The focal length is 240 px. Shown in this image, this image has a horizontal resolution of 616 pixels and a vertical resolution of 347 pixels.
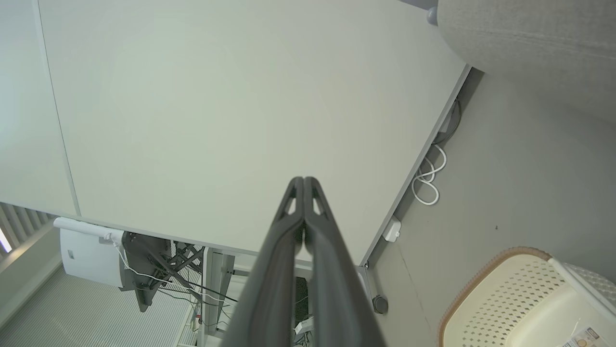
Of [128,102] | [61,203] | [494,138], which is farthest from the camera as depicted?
[61,203]

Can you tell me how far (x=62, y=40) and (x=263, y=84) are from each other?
54.8cm

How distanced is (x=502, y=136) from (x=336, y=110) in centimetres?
43.5

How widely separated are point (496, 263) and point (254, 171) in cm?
66.6

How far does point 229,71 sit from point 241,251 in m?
0.708

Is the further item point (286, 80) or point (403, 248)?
point (403, 248)

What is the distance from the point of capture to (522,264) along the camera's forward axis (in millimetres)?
360

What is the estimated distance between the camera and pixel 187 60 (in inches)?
24.76

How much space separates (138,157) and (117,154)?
0.069 meters

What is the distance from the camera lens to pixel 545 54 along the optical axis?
19.8 centimetres

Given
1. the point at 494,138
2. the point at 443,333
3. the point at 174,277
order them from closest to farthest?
the point at 443,333, the point at 494,138, the point at 174,277

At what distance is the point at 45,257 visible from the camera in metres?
1.712

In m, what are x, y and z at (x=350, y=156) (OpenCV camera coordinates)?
(0.145, -0.053, 0.778)

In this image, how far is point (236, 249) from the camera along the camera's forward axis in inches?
38.90

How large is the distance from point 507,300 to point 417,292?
0.386m

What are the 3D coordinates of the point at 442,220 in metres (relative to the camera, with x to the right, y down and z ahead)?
(0.420, 0.148, 0.721)

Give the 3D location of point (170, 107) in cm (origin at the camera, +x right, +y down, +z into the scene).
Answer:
(-40.1, -19.4, 69.1)

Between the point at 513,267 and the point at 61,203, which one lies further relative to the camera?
the point at 61,203

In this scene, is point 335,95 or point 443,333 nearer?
point 443,333

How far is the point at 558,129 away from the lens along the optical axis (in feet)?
1.472

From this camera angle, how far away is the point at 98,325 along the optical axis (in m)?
1.727

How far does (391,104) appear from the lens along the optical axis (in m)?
0.696

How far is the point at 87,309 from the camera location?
69.52 inches
